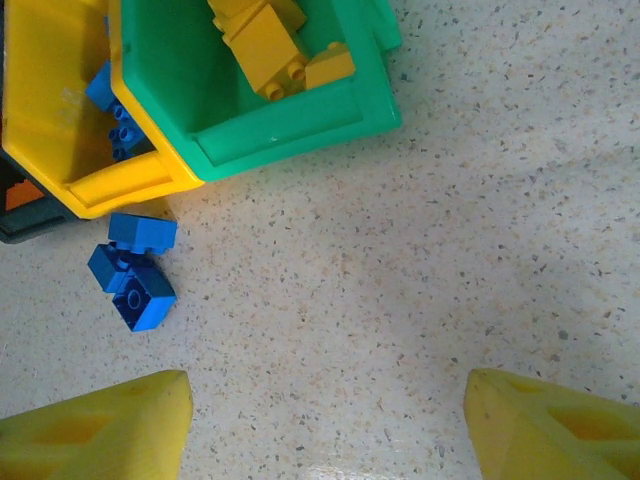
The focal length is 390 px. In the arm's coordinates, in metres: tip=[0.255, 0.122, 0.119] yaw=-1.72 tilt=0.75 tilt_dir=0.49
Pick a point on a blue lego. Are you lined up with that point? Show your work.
Blue lego: at (136, 234)
Where the gripper would land if lowered straight down: (437, 338)
Offset right in the picture ~ -0.181 m
Offset up in the picture ~ 0.061 m
Picture right, in the arm's axes = (cos(yaw), sin(yaw)) = (cos(-1.72), sin(-1.72)) = (-0.149, -0.989)
Picture up, in the arm's axes = (-sin(yaw), cos(yaw)) = (0.989, -0.149)
Move = offset right * picture right + offset up * picture up = -0.181 * (-0.149, -0.989) + 0.061 * (0.989, -0.149) = (0.087, 0.170) m
Goal = tip + move = (0.255, 0.122) + (0.087, 0.170) = (0.342, 0.292) m
Length of the move = sqrt(0.087**2 + 0.170**2) = 0.191 m
Lined up (within 0.02 m)? 0.191 >= 0.02, so no
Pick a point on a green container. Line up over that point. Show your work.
Green container: at (185, 77)
Where the gripper would land if lowered straight down: (437, 338)
Offset right in the picture ~ -0.115 m
Offset up in the picture ~ 0.139 m
Picture right, in the arm's axes = (cos(yaw), sin(yaw)) = (cos(-1.72), sin(-1.72)) = (-0.149, -0.989)
Picture up, in the arm's axes = (-sin(yaw), cos(yaw)) = (0.989, -0.149)
Move = offset right * picture right + offset up * picture up = -0.115 * (-0.149, -0.989) + 0.139 * (0.989, -0.149) = (0.155, 0.093) m
Goal = tip + move = (0.255, 0.122) + (0.155, 0.093) = (0.410, 0.215) m
Length of the move = sqrt(0.155**2 + 0.093**2) = 0.181 m
Lined up to begin with (within 0.02 m)? 0.181 >= 0.02, so no
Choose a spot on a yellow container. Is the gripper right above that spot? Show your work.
Yellow container: at (56, 40)
Where the gripper would land if lowered straight down: (437, 338)
Offset right in the picture ~ -0.243 m
Offset up in the picture ~ 0.202 m
Picture right, in the arm's axes = (cos(yaw), sin(yaw)) = (cos(-1.72), sin(-1.72)) = (-0.149, -0.989)
Picture up, in the arm's axes = (-sin(yaw), cos(yaw)) = (0.989, -0.149)
Move = offset right * picture right + offset up * picture up = -0.243 * (-0.149, -0.989) + 0.202 * (0.989, -0.149) = (0.236, 0.210) m
Goal = tip + move = (0.255, 0.122) + (0.236, 0.210) = (0.491, 0.332) m
Length of the move = sqrt(0.236**2 + 0.210**2) = 0.316 m
Lined up (within 0.02 m)? 0.316 >= 0.02, so no
